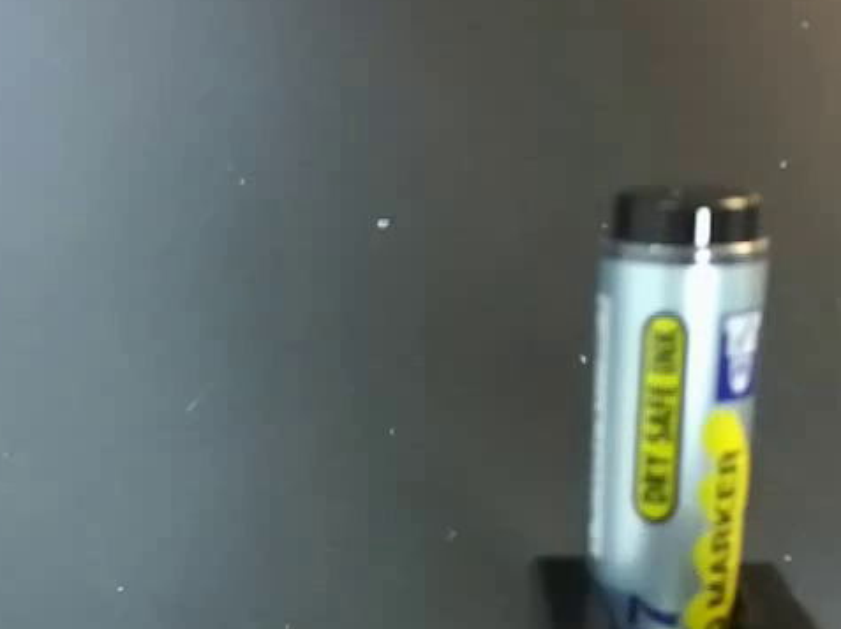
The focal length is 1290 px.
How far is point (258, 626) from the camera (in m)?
0.308
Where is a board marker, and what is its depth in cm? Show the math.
Position in the image: (679, 458)
Endpoints: (588, 490), (746, 504)
Span in the image = √((746 - 588)² + (504 - 490)²) = 159 px
Real span ≈ 2.0 cm
Distance from the camera = focal length · real span / span in the image = 1290 · 2.0 / 159 = 16.2 cm
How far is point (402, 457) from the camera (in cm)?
31.2
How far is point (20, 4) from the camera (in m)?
0.319
